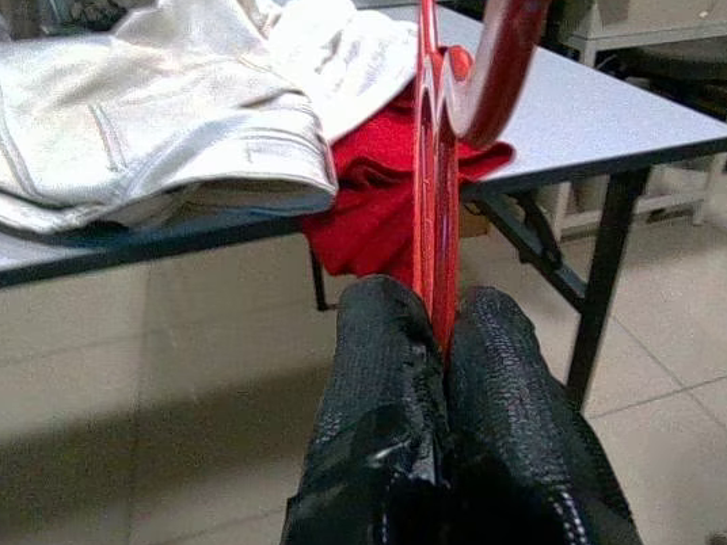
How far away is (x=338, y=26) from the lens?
48.7 centimetres

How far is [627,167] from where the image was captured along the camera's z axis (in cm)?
44.5

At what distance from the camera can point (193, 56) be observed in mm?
498

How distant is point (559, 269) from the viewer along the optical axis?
677 mm

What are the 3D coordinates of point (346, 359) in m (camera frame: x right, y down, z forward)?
(-0.002, 0.011, 0.071)

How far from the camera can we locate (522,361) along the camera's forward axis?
0.225 ft

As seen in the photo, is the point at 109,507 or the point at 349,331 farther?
the point at 109,507

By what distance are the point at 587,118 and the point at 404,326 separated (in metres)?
0.492

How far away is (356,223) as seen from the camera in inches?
14.92

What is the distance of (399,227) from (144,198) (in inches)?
6.48

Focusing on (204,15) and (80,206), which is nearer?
(80,206)

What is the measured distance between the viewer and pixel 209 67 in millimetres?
479

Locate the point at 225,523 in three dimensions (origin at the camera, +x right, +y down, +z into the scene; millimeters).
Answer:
(-228, 418, 933)

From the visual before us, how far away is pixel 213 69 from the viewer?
457 millimetres

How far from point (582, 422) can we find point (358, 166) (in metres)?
0.330

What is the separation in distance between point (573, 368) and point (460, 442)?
674 millimetres

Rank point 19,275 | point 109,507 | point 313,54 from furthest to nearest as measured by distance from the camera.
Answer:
point 109,507, point 313,54, point 19,275
